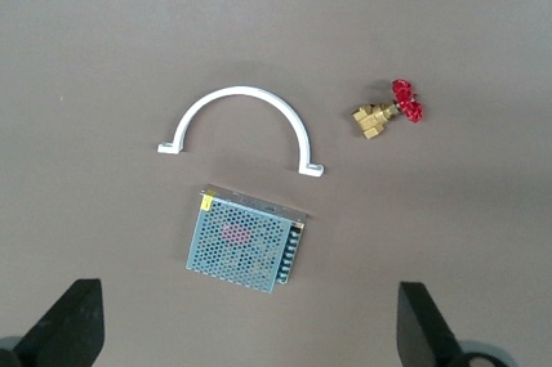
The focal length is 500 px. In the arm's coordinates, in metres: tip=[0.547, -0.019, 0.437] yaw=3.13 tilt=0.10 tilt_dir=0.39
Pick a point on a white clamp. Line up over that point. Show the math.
White clamp: at (310, 169)
Spot straight below the gripper: (308, 124)
Gap right in the picture ≈ 0.002 m
Gap up in the picture ≈ -0.050 m
Picture right, in the arm's axes = (cos(yaw), sin(yaw)) = (cos(3.13), sin(3.13)) = (-1.000, 0.012)
Picture up, in the arm's axes = (-sin(yaw), cos(yaw)) = (-0.012, -1.000)
Move = gap right × picture right + gap up × picture up = 0.002 × (-1.000, 0.012) + (-0.050) × (-0.012, -1.000) = (-0.001, 0.050) m
New position = tip + move = (0.547, -0.019) + (-0.001, 0.050) = (0.546, 0.031) m
Length of the move = √((-0.001)² + 0.050²) = 0.050 m
Already lined up (within 0.02 m)? 0.050 ≥ 0.02, so no
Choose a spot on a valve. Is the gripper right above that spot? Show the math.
Valve: at (373, 117)
Spot straight below the gripper: (308, 124)
Gap right in the picture ≈ 0.075 m
Gap up in the picture ≈ 0.011 m
Picture right, in the arm's axes = (cos(yaw), sin(yaw)) = (cos(3.13), sin(3.13)) = (-1.000, 0.012)
Picture up, in the arm's axes = (-sin(yaw), cos(yaw)) = (-0.012, -1.000)
Move = gap right × picture right + gap up × picture up = 0.075 × (-1.000, 0.012) + 0.011 × (-0.012, -1.000) = (-0.075, -0.010) m
New position = tip + move = (0.547, -0.019) + (-0.075, -0.010) = (0.472, -0.029) m
Length of the move = √((-0.075)² + (-0.010)²) = 0.076 m
Lined up (within 0.02 m)? 0.076 ≥ 0.02, so no
